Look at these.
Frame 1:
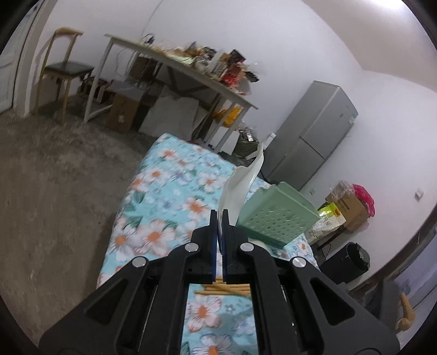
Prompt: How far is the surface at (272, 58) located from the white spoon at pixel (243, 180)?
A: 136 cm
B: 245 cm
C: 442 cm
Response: B

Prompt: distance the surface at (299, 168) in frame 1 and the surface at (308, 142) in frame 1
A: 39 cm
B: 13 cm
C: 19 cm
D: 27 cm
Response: A

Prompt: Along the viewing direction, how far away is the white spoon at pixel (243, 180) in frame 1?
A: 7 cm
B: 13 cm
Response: B

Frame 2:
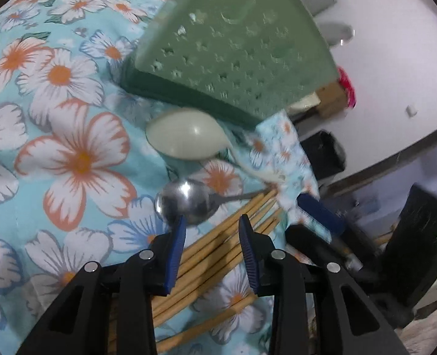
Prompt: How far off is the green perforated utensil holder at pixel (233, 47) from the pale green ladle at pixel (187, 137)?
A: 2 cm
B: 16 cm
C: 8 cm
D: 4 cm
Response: C

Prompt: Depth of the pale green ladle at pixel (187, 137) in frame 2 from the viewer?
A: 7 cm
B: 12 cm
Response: B

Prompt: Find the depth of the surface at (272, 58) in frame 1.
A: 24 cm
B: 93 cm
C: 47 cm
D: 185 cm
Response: D

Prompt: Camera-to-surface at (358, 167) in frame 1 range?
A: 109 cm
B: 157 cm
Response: B

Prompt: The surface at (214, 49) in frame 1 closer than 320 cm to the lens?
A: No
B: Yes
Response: B

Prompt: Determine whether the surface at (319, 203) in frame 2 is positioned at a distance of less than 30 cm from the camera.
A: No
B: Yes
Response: B

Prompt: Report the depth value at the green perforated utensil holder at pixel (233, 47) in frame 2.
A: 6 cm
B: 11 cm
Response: B

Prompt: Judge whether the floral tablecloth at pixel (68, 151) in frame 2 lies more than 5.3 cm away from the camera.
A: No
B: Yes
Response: B

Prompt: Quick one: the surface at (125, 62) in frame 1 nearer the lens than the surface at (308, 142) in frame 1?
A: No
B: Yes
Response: B

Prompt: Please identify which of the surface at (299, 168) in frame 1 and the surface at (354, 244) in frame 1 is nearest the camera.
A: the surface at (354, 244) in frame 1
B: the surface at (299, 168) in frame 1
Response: A

